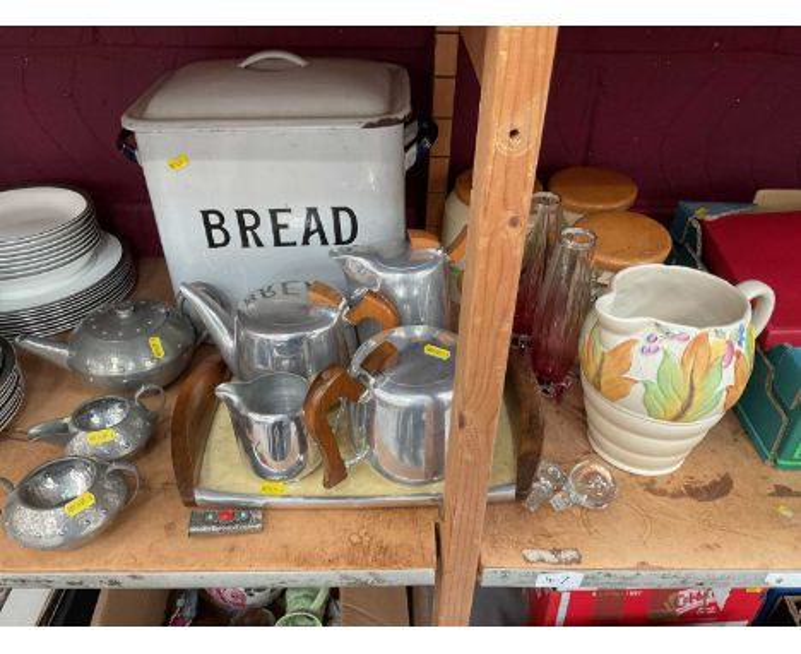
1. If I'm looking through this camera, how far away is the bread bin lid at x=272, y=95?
109.3 cm
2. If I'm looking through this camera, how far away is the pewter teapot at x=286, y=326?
108.3 cm
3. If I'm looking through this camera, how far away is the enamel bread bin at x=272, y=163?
110.0 cm
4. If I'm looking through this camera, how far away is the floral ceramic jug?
95.4 cm
